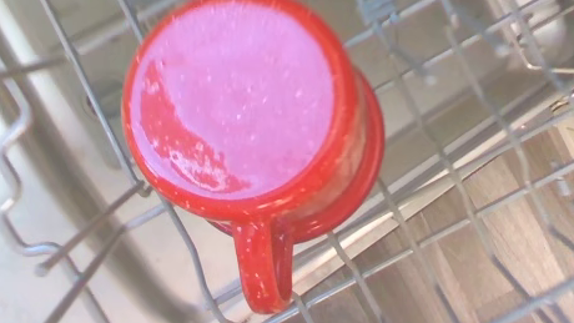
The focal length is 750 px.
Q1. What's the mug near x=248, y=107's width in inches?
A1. 2.9 inches

